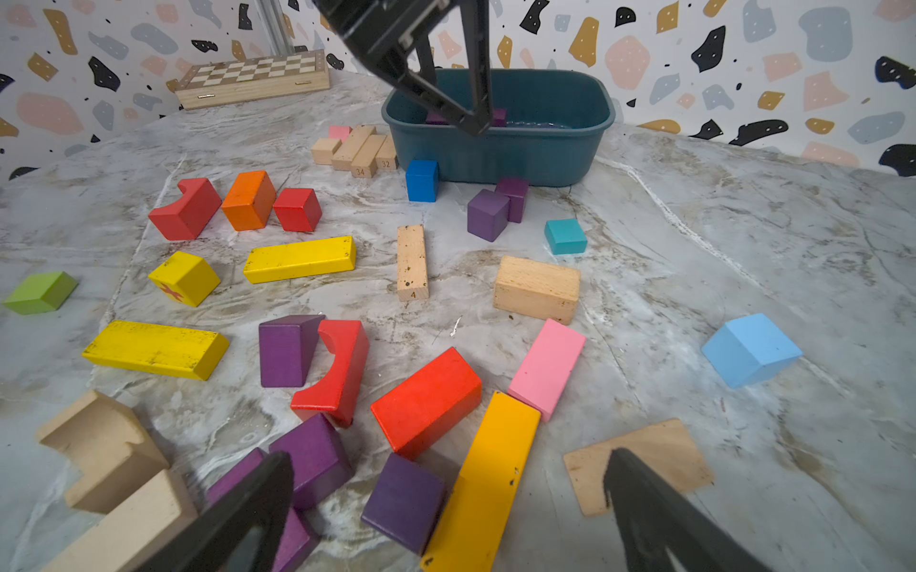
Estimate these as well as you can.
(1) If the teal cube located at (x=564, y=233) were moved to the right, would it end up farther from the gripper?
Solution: yep
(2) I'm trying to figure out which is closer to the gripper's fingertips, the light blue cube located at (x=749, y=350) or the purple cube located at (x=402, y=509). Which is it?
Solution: the purple cube
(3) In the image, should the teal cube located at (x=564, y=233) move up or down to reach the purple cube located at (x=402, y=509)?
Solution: down
